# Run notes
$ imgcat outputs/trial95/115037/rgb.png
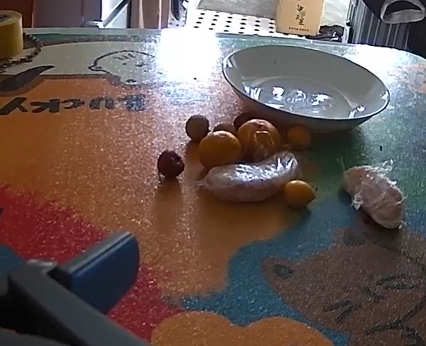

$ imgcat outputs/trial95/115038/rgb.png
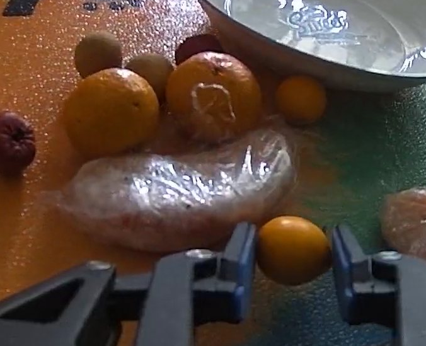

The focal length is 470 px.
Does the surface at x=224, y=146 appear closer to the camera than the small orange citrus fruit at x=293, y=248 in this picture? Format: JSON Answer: {"answer": false}
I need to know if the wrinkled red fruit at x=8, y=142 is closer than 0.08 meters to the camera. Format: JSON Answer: {"answer": false}
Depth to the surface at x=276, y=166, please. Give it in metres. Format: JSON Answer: {"answer_m": 0.189}
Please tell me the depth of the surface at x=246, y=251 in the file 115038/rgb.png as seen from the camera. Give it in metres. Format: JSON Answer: {"answer_m": 0.121}
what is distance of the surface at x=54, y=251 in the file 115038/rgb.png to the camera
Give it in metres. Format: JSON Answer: {"answer_m": 0.168}
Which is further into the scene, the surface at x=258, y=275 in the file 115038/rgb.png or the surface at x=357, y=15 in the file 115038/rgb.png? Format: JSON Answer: {"answer": "surface at x=357, y=15 in the file 115038/rgb.png"}
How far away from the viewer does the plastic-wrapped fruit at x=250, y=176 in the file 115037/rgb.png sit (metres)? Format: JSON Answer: {"answer_m": 0.402}
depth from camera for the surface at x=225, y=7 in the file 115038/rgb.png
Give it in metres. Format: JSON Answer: {"answer_m": 0.288}
